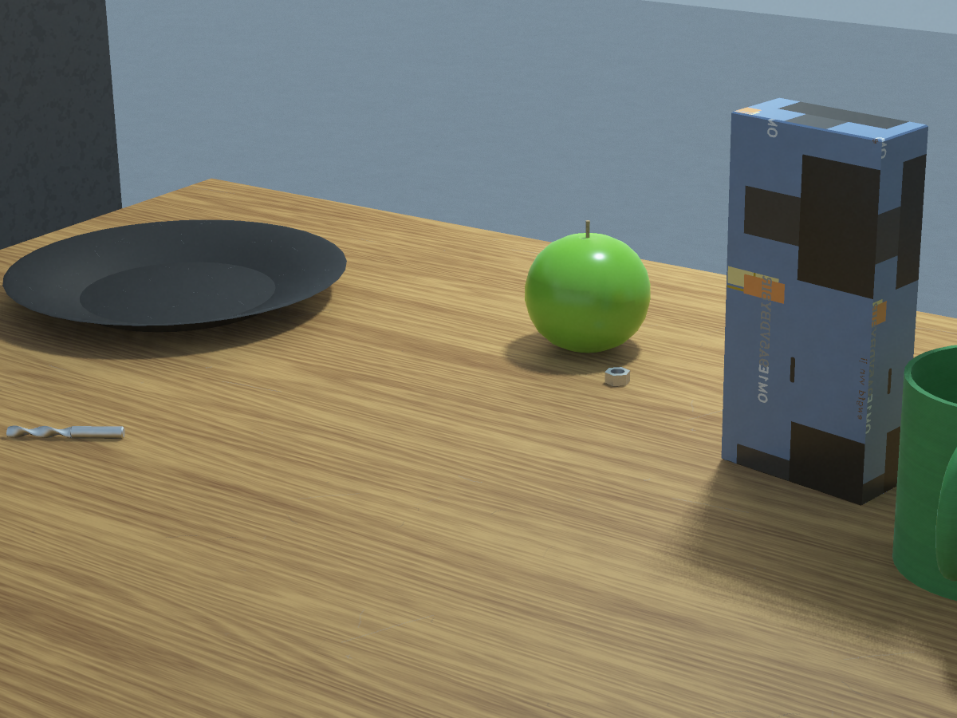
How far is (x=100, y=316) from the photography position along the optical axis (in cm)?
126.9

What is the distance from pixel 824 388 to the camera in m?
0.993

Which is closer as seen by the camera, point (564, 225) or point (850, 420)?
point (850, 420)

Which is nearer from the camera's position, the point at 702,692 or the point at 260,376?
the point at 702,692

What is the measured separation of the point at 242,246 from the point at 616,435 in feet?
1.300

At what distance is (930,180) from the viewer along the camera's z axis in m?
4.195

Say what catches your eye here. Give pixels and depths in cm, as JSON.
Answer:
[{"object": "plate", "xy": [175, 274], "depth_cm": 134.7}]

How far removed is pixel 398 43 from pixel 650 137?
4.094 feet

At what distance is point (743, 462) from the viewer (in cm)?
104.2

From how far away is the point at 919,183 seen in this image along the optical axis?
0.963 m

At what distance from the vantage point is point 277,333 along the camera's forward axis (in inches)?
49.03

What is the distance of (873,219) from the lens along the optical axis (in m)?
0.945

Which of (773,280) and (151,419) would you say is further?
(151,419)

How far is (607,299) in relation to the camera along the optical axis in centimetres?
116.7

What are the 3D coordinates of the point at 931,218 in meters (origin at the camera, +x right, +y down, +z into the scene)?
(0.888, -0.276, 3.943)

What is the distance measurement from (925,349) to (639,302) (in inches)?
6.94

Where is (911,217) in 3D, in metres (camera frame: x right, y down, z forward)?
(0.208, -0.068, 0.966)

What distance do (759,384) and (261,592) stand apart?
0.278 meters
